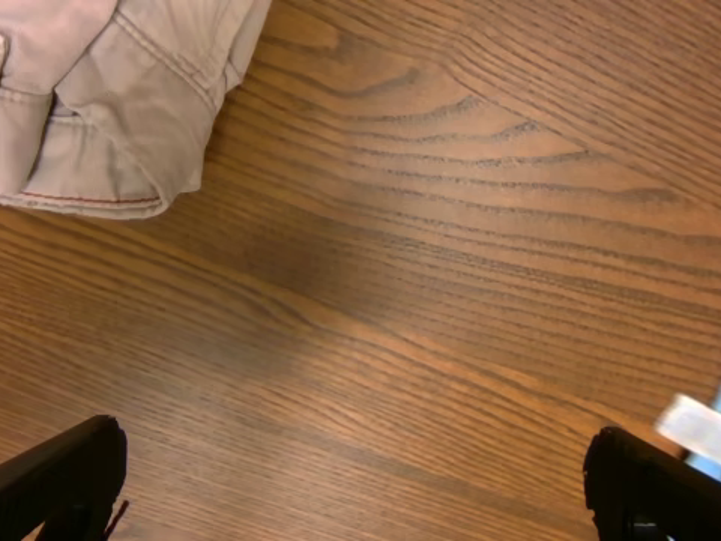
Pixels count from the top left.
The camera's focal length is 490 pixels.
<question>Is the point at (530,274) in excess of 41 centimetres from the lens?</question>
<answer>Nope.</answer>
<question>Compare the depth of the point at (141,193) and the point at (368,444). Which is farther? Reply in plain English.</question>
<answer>The point at (368,444) sits farther back.</answer>
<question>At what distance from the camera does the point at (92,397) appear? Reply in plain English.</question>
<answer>It's about 25.3 centimetres away.</answer>
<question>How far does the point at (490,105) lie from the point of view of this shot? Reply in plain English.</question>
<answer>That's 23.2 centimetres.</answer>
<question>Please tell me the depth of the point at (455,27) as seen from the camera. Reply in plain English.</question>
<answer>Roughly 22.3 centimetres from the viewpoint.</answer>
